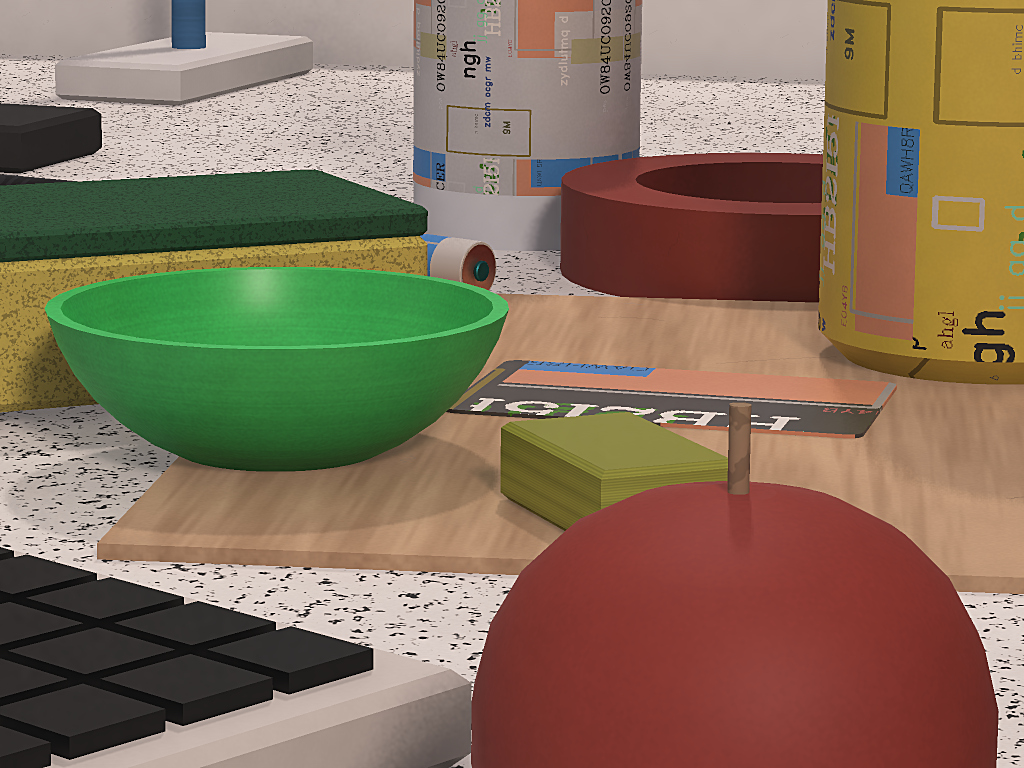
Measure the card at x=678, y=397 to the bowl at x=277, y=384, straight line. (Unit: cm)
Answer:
11.9 centimeters
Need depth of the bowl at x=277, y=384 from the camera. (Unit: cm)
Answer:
58.1 centimeters
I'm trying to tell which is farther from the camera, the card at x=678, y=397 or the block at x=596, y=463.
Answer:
the card
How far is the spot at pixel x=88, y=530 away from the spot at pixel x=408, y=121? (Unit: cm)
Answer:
59.6 centimeters
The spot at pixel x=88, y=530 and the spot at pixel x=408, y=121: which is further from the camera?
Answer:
the spot at pixel x=408, y=121
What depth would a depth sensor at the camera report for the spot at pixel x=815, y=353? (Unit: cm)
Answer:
72.5 centimeters
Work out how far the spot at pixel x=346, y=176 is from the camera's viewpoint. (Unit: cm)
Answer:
101.6 centimeters
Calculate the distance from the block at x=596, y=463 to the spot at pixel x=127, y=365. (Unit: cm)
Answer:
9.3 centimeters
